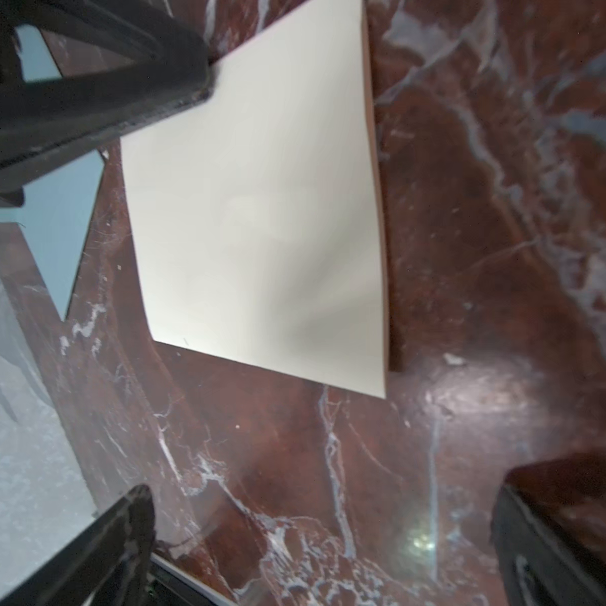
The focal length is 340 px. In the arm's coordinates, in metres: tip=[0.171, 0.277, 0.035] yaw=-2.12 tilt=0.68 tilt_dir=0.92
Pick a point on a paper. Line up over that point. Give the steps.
Paper: pixel (250, 178)
Going straight down, the gripper lands at: (381, 433)
Offset right in the picture ≈ -0.060 m
Offset up in the picture ≈ 0.075 m
Picture right, in the arm's axes = (cos(yaw), sin(yaw)) = (cos(-2.12), sin(-2.12)) = (-0.522, -0.853)
Picture up, in the arm's axes = (-sin(yaw), cos(yaw)) = (0.853, -0.522)
Move = offset right · picture right + offset up · picture up = -0.060 · (-0.522, -0.853) + 0.075 · (0.853, -0.522) = (0.095, 0.012) m
Goal = tip + move = (0.171, 0.277) + (0.095, 0.012) = (0.266, 0.289) m
Length of the move = √(0.095² + 0.012²) = 0.096 m
Lined up before moving (within 0.02 m)? 0.096 ≥ 0.02, so no
